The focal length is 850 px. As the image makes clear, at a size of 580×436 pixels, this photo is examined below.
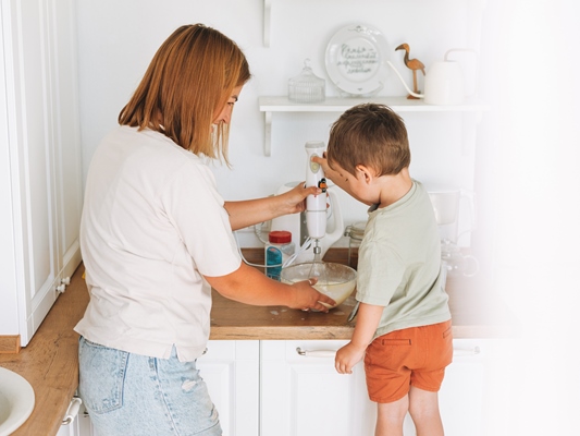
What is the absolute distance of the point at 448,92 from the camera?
234 centimetres

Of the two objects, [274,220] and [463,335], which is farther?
[274,220]

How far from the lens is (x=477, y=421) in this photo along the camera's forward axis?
2.19 meters

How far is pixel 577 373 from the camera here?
2658 millimetres

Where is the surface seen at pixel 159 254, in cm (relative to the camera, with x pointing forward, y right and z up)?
(168, -26, -7)

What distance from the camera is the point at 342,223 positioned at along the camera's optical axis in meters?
2.40

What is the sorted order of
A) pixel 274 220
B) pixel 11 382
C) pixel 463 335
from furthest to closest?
pixel 274 220, pixel 463 335, pixel 11 382

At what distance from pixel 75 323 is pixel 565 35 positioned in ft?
5.13

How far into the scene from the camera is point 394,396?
202cm

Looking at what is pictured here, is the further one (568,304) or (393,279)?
(568,304)

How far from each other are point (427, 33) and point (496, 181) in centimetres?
49

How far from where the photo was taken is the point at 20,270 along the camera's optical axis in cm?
184

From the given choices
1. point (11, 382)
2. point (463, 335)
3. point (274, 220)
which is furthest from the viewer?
point (274, 220)

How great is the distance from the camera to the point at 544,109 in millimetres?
2502

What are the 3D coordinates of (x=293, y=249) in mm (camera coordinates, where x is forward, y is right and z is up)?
(2416, 9, -88)

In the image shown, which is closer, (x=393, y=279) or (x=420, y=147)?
(x=393, y=279)

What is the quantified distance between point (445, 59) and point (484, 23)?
190 millimetres

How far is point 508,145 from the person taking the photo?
2.52m

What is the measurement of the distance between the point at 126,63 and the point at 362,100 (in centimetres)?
70

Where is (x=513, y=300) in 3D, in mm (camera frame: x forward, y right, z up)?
(2629, 690, -254)

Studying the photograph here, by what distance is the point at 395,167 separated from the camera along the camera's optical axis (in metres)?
1.90

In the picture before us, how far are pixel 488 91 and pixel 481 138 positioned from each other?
0.48 feet

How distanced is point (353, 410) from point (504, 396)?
45 centimetres
